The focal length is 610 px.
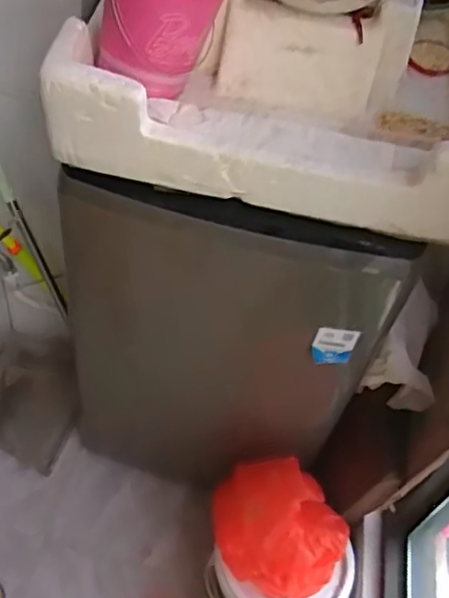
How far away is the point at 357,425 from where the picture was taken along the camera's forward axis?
1191 millimetres

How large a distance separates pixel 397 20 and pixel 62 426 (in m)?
1.170

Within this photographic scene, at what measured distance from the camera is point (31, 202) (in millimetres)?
1348

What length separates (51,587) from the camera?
1188 mm

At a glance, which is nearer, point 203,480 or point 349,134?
point 349,134

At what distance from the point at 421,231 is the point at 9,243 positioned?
0.889 m

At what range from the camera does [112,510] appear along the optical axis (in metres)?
1.428

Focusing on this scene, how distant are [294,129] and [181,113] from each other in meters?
0.150

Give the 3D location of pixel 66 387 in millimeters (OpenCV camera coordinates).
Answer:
(-407, 228, 1542)

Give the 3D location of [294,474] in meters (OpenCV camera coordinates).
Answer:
(0.122, 0.310, 1.071)

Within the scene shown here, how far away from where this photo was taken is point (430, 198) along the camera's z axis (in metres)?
0.756

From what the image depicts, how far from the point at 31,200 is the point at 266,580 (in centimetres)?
91.9

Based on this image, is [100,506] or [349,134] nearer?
[349,134]

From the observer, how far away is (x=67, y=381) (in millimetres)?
1545

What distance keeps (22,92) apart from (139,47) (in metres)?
0.541

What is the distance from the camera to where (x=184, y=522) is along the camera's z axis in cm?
141.2

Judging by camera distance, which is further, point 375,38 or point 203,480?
point 203,480

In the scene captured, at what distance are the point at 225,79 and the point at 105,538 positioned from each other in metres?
1.054

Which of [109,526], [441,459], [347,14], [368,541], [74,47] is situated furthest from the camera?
[109,526]

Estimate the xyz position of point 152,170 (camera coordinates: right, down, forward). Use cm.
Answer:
(-9.5, -16.7, 79.7)

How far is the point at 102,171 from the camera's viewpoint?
820mm

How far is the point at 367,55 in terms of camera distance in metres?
0.829

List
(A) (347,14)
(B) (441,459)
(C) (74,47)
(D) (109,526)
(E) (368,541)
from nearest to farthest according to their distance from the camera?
1. (C) (74,47)
2. (A) (347,14)
3. (B) (441,459)
4. (E) (368,541)
5. (D) (109,526)
